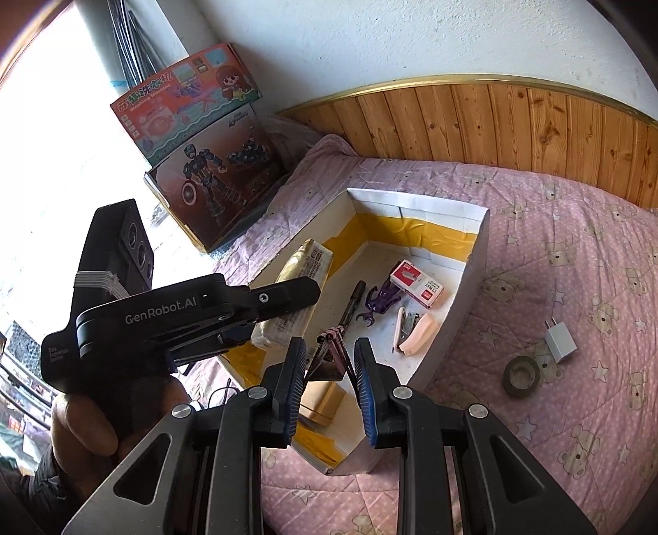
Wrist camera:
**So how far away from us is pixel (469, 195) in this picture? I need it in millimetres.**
approx. 441 mm

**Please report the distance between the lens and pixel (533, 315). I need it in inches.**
approx. 9.7 in

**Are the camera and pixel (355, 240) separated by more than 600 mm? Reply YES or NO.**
NO

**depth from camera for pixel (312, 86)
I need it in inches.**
approx. 24.0 in

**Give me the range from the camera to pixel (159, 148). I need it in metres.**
approx. 0.552 m

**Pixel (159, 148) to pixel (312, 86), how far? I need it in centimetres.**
approx. 49.9 cm

